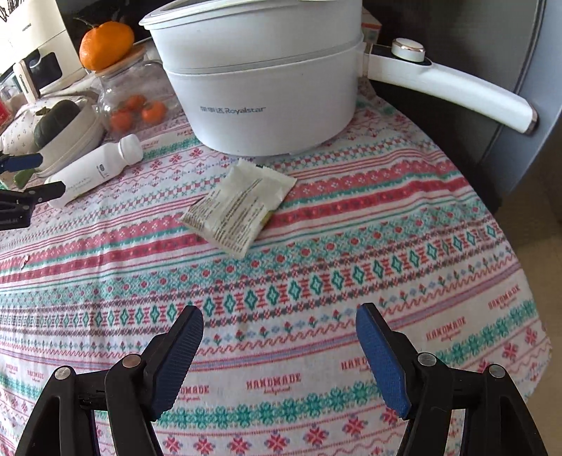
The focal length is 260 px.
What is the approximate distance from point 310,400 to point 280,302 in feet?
0.262

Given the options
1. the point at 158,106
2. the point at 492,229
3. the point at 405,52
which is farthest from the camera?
the point at 158,106

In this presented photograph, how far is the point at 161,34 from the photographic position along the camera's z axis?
0.521 feet

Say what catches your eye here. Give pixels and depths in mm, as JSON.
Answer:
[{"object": "crumpled white wrapper", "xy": [241, 207], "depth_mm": 239}, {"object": "long handle", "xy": [453, 94], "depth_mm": 196}, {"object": "white electric pot", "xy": [260, 80], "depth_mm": 186}]

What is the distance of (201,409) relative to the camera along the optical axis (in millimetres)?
163

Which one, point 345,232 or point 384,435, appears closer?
point 384,435

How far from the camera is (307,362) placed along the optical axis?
0.579 ft

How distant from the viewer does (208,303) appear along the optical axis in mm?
207

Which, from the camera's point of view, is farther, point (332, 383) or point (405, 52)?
point (405, 52)

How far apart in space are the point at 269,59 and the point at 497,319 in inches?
11.33

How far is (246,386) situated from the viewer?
0.171 metres

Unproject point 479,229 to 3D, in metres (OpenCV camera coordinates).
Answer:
(0.203, -0.008, 0.215)

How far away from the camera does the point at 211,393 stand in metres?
0.170

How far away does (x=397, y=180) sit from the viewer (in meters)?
0.249

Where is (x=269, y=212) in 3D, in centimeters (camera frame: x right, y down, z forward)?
(-1.1, -2.3, 23.9)

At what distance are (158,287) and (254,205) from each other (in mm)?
118

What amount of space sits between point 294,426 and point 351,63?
308 mm

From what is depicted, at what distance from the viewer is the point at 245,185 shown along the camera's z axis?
0.253m
